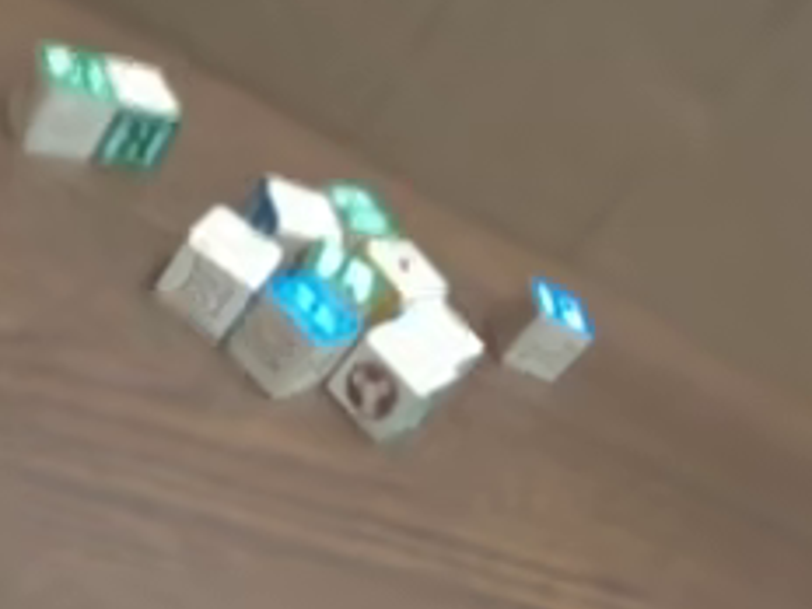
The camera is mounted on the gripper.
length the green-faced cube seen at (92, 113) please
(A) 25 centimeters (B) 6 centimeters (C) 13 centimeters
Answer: B
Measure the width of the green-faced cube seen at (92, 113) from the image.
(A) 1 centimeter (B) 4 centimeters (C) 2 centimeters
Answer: B
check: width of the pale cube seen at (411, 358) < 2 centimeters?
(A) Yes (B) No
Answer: B
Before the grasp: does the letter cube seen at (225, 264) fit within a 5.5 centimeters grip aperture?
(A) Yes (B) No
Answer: A
